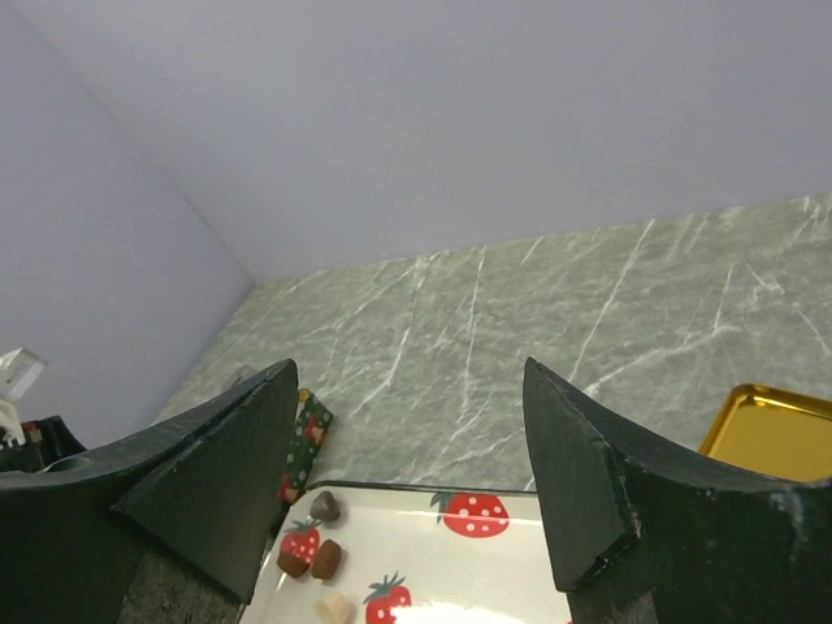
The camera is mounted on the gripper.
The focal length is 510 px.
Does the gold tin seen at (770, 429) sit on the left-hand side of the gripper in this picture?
no
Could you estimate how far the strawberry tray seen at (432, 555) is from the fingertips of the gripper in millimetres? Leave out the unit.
376
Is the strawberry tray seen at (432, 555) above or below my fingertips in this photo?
below
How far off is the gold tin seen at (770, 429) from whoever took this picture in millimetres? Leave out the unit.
405
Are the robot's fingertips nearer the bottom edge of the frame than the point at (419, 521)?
no
